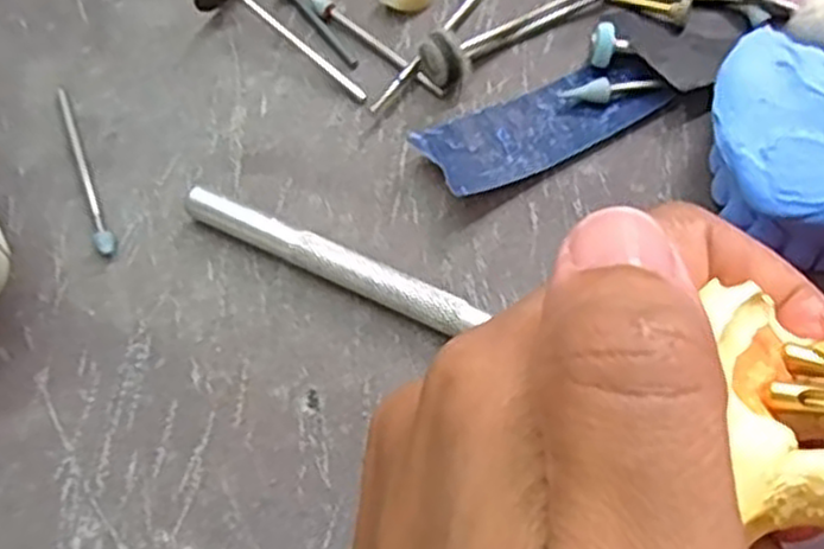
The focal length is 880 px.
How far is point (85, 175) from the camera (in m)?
0.199
